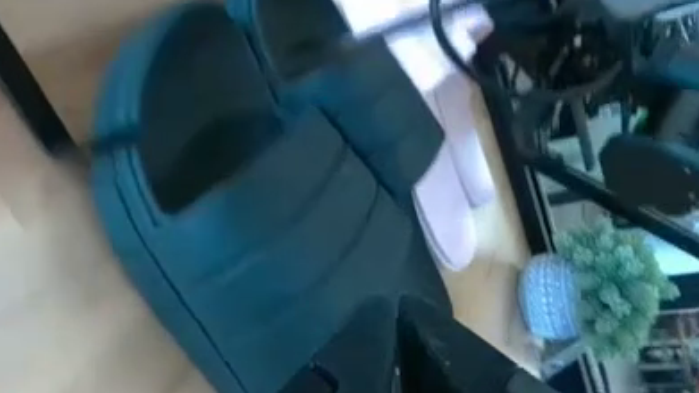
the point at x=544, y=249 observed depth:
27in
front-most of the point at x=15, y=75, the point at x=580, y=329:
the point at x=15, y=75
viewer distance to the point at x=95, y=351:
7in
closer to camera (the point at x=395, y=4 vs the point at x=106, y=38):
the point at x=106, y=38
